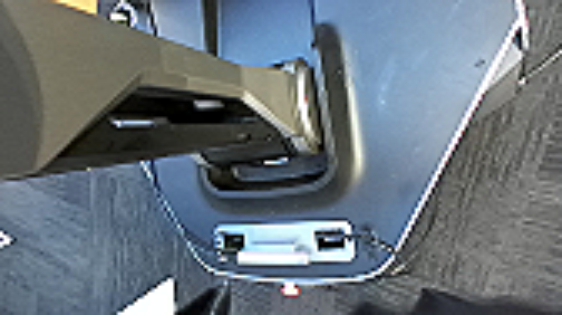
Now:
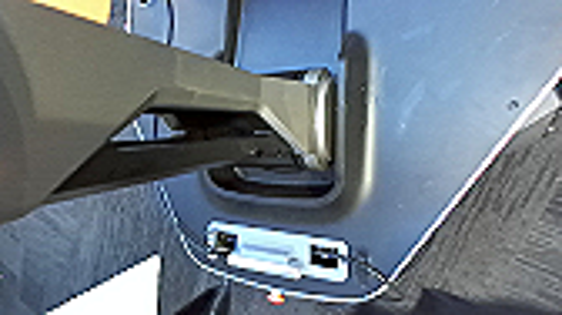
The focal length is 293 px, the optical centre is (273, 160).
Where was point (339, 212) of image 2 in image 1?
[337, 193]
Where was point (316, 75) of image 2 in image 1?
[292, 65]
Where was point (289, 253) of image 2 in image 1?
[295, 241]
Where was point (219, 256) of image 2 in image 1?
[228, 256]
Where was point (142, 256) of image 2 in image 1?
[155, 282]
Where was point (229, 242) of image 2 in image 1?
[237, 242]
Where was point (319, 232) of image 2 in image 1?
[321, 216]
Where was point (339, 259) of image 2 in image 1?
[345, 239]
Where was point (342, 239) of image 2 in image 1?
[345, 219]
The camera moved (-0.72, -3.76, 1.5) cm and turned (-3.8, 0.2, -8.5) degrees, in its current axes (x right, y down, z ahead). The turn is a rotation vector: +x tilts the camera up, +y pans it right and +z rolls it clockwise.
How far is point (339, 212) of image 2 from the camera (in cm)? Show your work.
Same point in image 1: (337, 193)
Lens distortion: small
With the camera's turn undone = (337, 193) rotated by (3.8, -0.2, 8.5) degrees = (331, 182)
Disparity in y = 182 - 212 = -30 px
Pixels from centre = 182 - 160 = 22 px
Depth = (focal length * move down - pixels from centre * move ahead) / disparity = (293 * (-3.76) - 22 * 1.5) / (-30) = (-1101.68 - 33) / (-30) = -1134.68 / (-30) = 37.8 cm
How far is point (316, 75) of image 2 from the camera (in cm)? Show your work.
Same point in image 1: (292, 65)
Lens distortion: small
With the camera's turn undone = (292, 65) rotated by (3.8, -0.2, 8.5) degrees = (307, 47)
Disparity in y = 47 - 75 = -28 px
Pixels from centre = 47 - 160 = -113 px
Depth = (focal length * move down - pixels from centre * move ahead) / disparity = (293 * (-3.76) - (-113) * 1.5) / (-28) = (-1101.68 - (-169.5)) / (-28) = -932.18 / (-28) = 33.3 cm
